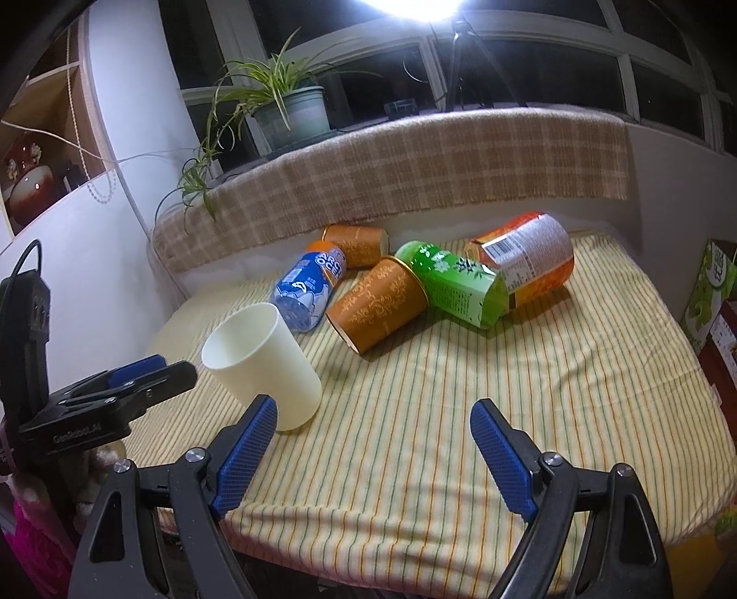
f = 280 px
Where along the depth axis is the spot at (x=341, y=454), counting from the camera? [m] Answer: 0.209 m
whats closer to the camera the spot at (x=245, y=157) or the spot at (x=376, y=498) Answer: The spot at (x=376, y=498)
How far off is the spot at (x=411, y=364) from whoever took this picture? [m] Answer: 0.260 m
